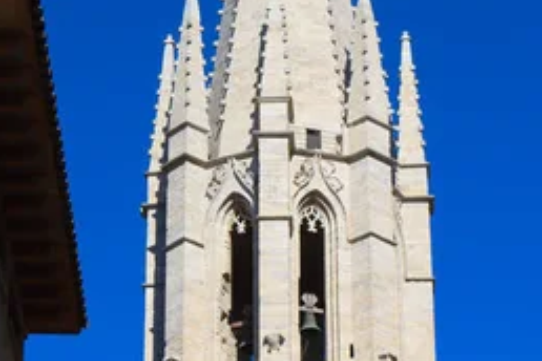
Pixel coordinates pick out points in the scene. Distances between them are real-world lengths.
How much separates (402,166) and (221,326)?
9.18m

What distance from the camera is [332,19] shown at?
78.0m

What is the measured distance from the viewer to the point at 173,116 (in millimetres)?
75426

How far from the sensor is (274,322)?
68189 millimetres

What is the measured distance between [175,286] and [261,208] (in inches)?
136

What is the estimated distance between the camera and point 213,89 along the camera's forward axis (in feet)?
254

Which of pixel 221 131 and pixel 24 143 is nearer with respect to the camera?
pixel 24 143

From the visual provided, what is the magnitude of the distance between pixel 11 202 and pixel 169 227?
46945mm

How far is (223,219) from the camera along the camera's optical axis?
2857 inches

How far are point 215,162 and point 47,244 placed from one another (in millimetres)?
47354

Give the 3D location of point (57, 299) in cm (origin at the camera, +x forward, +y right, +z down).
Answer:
(2780, -249, 139)

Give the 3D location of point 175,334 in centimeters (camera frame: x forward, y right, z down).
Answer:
(6966, -279, 452)

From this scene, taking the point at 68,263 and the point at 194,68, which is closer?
the point at 68,263

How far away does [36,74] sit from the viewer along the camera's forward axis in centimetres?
2331

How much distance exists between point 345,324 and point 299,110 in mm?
8432

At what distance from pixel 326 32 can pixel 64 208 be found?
51990mm

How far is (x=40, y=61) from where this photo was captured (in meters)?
23.2

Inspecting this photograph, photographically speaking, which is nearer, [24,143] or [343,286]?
[24,143]

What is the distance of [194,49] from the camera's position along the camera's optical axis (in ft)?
253

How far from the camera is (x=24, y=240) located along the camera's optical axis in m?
26.5

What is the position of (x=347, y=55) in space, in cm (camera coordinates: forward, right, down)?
(7766, 249, -407)
